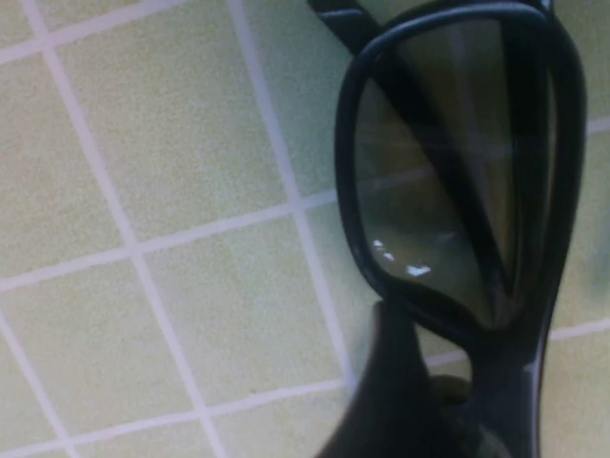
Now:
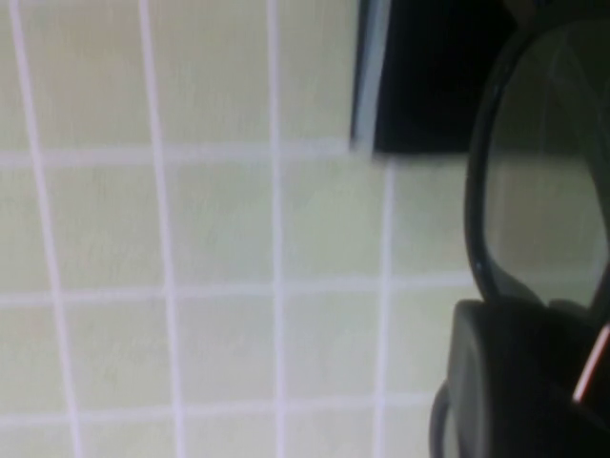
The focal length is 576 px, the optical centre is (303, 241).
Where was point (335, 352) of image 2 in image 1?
[204, 170]
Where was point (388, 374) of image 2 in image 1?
[299, 187]
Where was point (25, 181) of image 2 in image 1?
out of view
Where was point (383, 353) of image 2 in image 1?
[280, 153]
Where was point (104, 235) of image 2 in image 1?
out of view
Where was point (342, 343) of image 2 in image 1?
[210, 152]
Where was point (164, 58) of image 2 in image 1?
out of view
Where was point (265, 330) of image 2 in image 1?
[85, 158]
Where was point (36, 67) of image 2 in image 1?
out of view
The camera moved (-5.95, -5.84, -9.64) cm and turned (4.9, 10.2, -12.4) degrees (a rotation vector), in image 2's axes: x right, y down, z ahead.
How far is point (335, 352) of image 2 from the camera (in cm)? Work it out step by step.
Match in image 1: (204, 170)
Lens distortion: small
Without the rotation = (204, 170) rotated by (-4.9, -10.2, 12.4) degrees = (109, 186)
Shift in x = 109 - 335 = -226 px
Pixels from centre = 109 - 303 = -194 px
Depth = (focal length * move right - pixels from centre * move ahead) / shift = (576 * (-5.95) - (-194) * (-9.64)) / (-226) = (-3427.2 - 1870.16) / (-226) = -5297.36 / (-226) = 23.4 cm
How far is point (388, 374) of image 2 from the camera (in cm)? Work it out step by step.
Match in image 1: (299, 187)
Lens distortion: small
Without the rotation = (299, 187) rotated by (-4.9, -10.2, 12.4) degrees = (203, 225)
Shift in x = 203 - 388 = -185 px
Pixels from centre = 203 - 303 = -100 px
Depth = (focal length * move right - pixels from centre * move ahead) / shift = (576 * (-5.95) - (-100) * (-9.64)) / (-185) = (-3427.2 - 964) / (-185) = -4391.2 / (-185) = 23.7 cm
